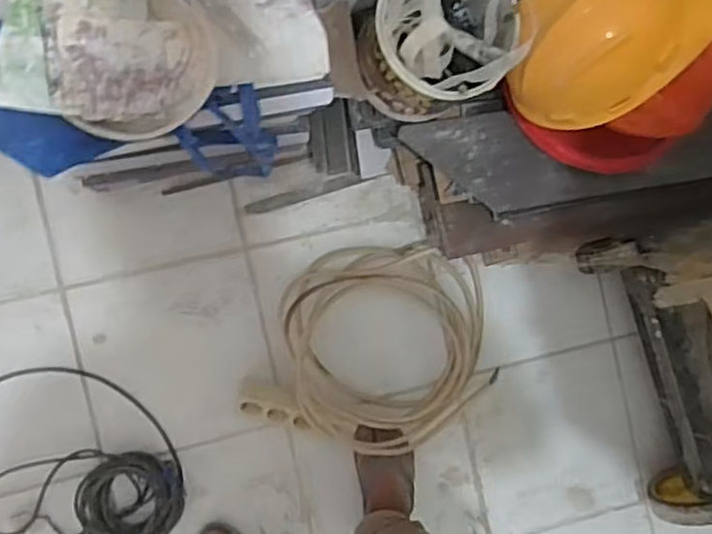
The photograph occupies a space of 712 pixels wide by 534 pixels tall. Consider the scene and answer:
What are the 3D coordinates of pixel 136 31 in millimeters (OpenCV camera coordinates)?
(-222, -238, 706)

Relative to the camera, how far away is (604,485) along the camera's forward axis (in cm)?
128.2

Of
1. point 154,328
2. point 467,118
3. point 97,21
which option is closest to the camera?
point 97,21

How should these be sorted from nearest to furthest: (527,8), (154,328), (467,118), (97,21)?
(97,21) < (527,8) < (467,118) < (154,328)

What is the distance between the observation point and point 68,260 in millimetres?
1155

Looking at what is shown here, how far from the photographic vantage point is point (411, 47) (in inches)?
34.06

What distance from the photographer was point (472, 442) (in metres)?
1.243

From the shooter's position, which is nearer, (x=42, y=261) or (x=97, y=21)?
(x=97, y=21)

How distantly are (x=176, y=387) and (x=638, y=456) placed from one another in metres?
0.839

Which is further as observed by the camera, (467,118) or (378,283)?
(378,283)

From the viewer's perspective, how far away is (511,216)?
1130 millimetres

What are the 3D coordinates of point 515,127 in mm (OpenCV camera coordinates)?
(244, -213, 1069)

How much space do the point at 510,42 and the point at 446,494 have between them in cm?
76.9

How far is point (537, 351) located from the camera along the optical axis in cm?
126.5

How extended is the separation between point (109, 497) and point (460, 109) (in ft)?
2.753

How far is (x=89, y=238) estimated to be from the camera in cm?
115.8

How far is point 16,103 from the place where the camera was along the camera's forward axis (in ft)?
2.242

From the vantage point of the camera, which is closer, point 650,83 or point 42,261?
point 650,83

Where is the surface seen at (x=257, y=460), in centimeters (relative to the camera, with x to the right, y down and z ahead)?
(-16.8, 33.1, 119.2)

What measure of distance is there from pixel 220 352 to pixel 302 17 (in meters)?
0.608

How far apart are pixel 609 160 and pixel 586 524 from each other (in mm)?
663

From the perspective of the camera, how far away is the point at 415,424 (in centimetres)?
121.9

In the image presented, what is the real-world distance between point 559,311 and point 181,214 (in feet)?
2.272
